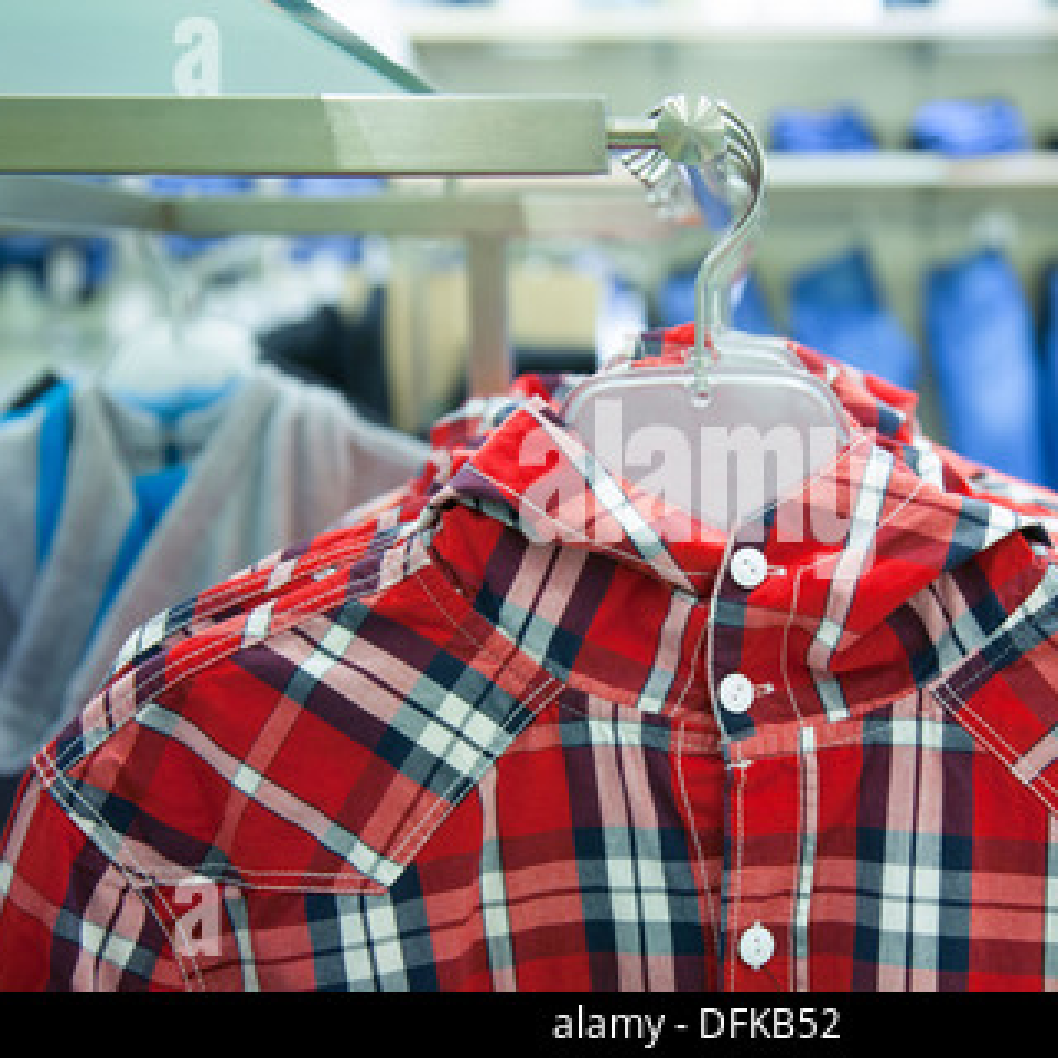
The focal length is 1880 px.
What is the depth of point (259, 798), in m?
0.61
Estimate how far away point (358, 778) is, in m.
0.61
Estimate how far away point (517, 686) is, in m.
0.62
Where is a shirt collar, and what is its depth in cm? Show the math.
Position in the image: (692, 567)
Opposite edges: (428, 520), (1029, 560)
Size in the image = sqrt((1029 - 428)^2 + (560 - 520)^2) = 602 px
Real size: about 19.5 cm
Distance = focal length * real size / size in the image = 1880 * 19.5 / 602 = 60.9 cm
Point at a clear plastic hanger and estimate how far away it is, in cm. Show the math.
Position in the image: (725, 371)
Opposite edges: (705, 100), (715, 527)
Size in the image = sqrt((715 - 705)^2 + (527 - 100)^2) = 427 px
Real size: about 14.6 cm
Distance = focal length * real size / size in the image = 1880 * 14.6 / 427 = 64.3 cm
